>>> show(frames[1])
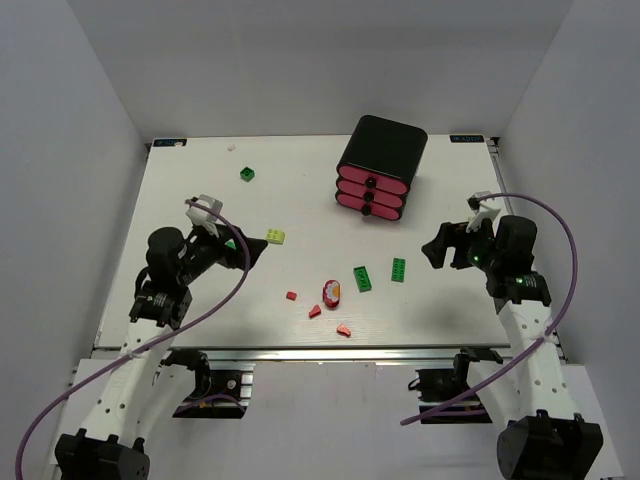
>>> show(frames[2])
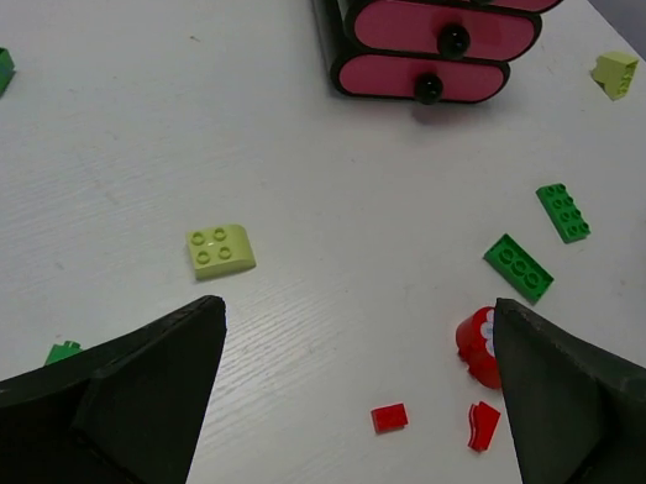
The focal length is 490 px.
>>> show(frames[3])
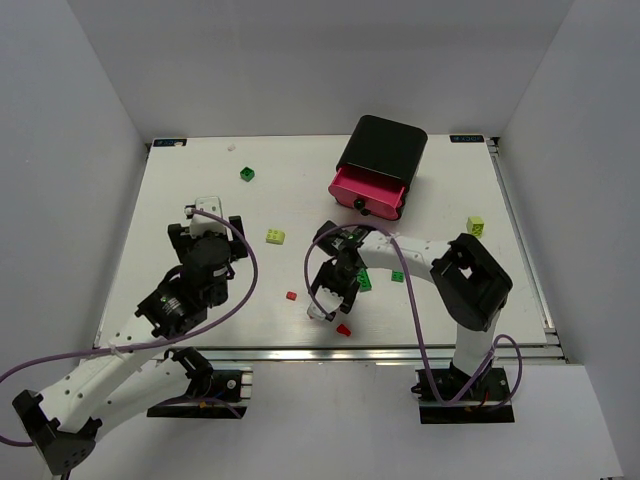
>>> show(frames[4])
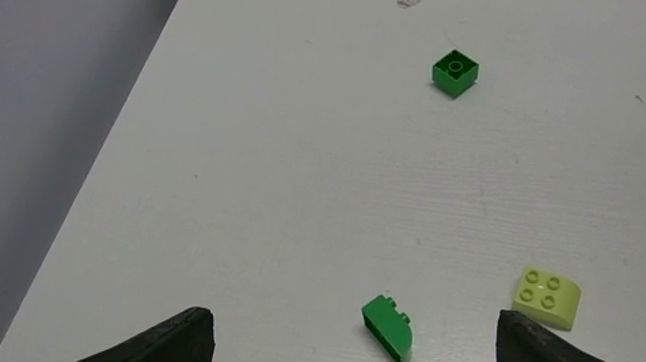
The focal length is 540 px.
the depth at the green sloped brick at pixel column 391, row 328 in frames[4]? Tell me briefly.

Around 38 cm.

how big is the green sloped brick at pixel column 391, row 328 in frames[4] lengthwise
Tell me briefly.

close to 5 cm

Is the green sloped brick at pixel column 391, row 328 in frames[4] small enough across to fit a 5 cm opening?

Yep.

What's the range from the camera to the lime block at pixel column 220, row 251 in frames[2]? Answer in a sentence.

The lime block at pixel column 220, row 251 in frames[2] sits about 37 cm away.

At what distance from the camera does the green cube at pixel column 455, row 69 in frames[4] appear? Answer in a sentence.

The green cube at pixel column 455, row 69 in frames[4] sits about 51 cm away.

